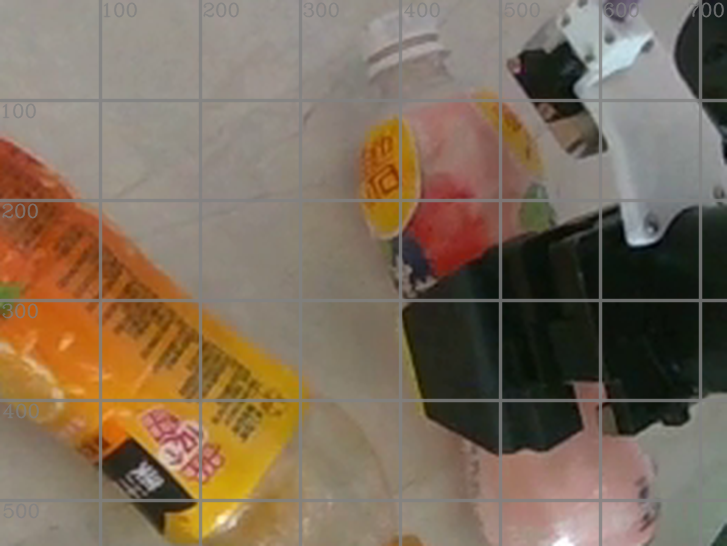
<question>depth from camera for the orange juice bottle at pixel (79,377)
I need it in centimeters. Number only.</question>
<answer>30.3</answer>
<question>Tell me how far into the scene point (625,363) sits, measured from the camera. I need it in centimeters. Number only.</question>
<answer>31.7</answer>
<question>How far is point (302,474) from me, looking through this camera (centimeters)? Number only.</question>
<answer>33.0</answer>
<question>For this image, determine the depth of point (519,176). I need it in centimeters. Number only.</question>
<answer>38.7</answer>
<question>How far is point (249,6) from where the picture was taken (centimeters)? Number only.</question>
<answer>42.0</answer>
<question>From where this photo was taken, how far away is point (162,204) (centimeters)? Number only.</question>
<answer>38.6</answer>
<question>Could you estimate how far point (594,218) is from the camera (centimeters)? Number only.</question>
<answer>33.7</answer>
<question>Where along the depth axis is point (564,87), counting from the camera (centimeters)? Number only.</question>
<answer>33.2</answer>
